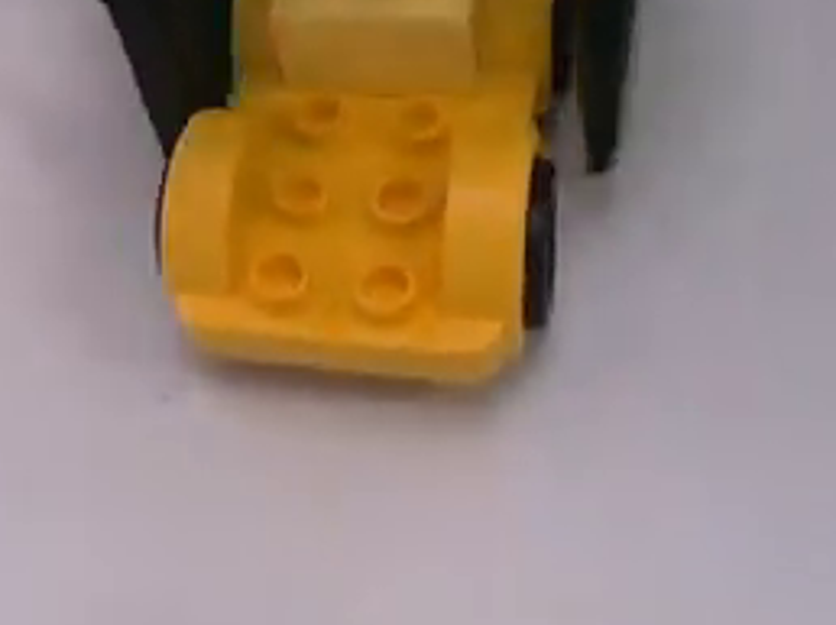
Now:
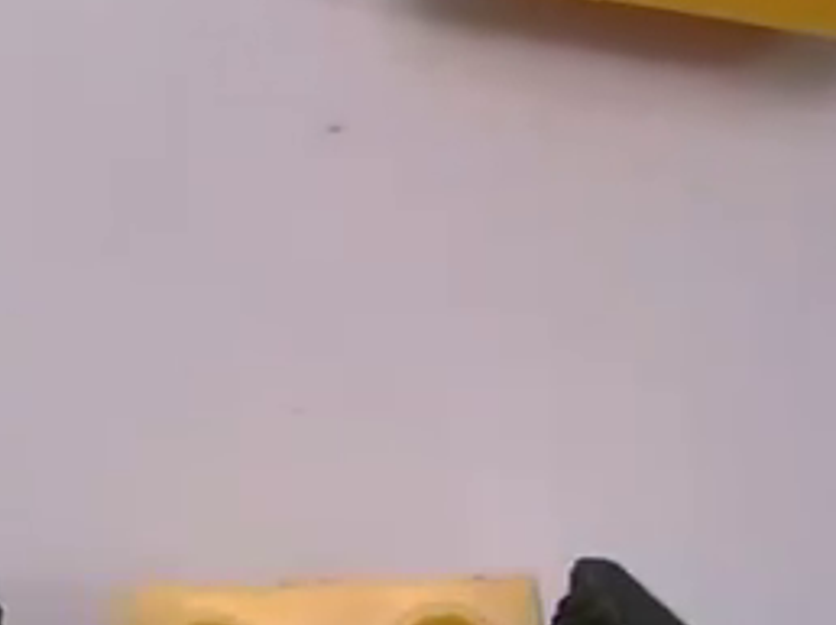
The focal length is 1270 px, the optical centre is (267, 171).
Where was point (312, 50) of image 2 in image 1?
[123, 411]
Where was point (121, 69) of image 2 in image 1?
out of view
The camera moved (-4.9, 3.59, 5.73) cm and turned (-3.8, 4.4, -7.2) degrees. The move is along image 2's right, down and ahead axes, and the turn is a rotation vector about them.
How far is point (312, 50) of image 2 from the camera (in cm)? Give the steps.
In image 1: (123, 411)
Lens distortion: small
With the camera's turn undone = (123, 411) rotated by (3.8, -4.4, 7.2) degrees = (1, 301)
Shift in x = 1 − 312 = -311 px
Pixels from centre = 1 − 267 = -266 px
Depth = (focal length × move right − pixels from centre × move ahead) ÷ shift = (1270 × (-4.9) − (-266) × 5.73) ÷ (-311) = (-6223 − (-1524.18)) ÷ (-311) = -4698.82 ÷ (-311) = 15.1 cm
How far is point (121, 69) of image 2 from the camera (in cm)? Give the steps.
In image 1: out of view, so can't triangulate
Depth by eye ≈ 15.1 cm
